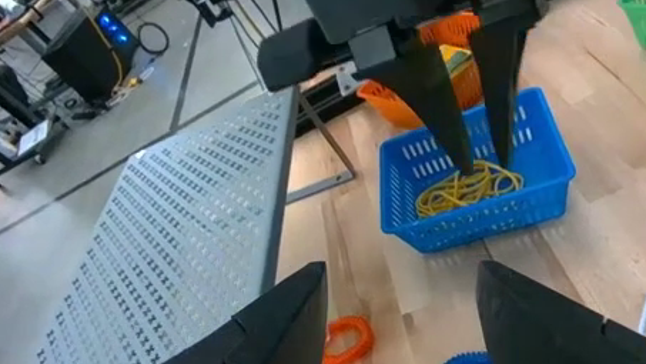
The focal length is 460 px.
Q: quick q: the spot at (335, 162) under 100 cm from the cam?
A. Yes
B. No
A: A.
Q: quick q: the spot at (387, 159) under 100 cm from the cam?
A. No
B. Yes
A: B.
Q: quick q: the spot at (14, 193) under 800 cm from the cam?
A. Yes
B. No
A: A.
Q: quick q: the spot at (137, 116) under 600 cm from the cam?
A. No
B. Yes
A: B.
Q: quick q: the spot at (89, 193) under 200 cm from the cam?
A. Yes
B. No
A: B.
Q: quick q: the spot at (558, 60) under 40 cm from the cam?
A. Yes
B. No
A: B.
